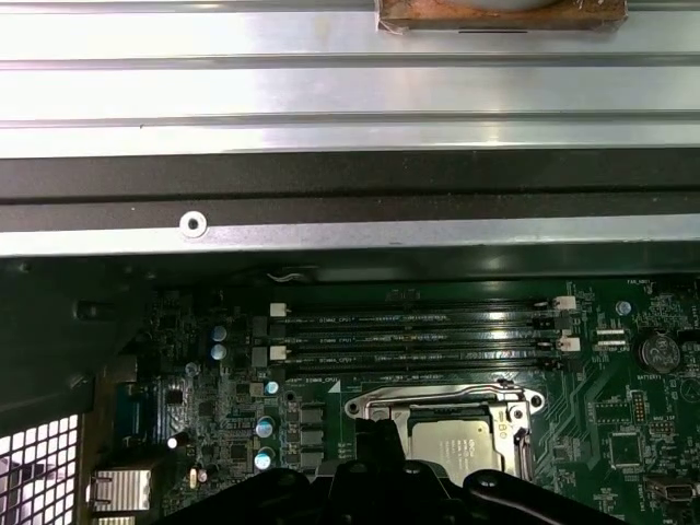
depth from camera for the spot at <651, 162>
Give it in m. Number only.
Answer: 0.083
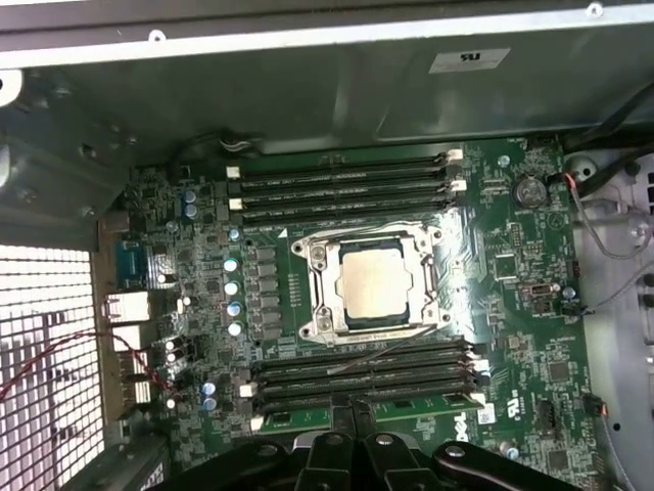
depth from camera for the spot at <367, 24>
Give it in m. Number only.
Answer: 0.123
